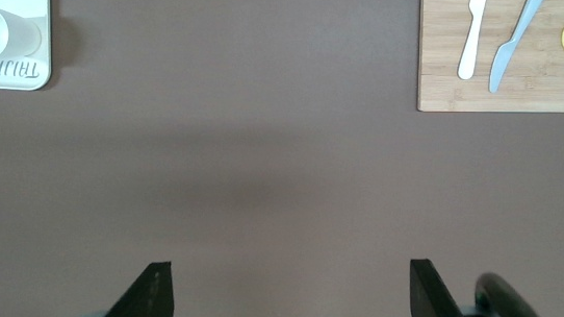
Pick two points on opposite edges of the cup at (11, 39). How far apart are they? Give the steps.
Real span ≈ 6.0 cm
Edge pixels: (11, 14), (11, 57)
Span in the image = 57 - 14 = 43 px
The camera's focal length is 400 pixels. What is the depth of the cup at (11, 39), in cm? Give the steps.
Distance = focal length · real span / span in the image = 400 · 6.0 / 43 = 55.8 cm
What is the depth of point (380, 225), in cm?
64.9
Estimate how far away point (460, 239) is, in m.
0.652
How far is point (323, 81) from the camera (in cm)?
62.2
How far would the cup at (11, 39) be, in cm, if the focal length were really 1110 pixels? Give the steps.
Distance = focal length · real span / span in the image = 1110 · 6.0 / 43 = 154.9 cm
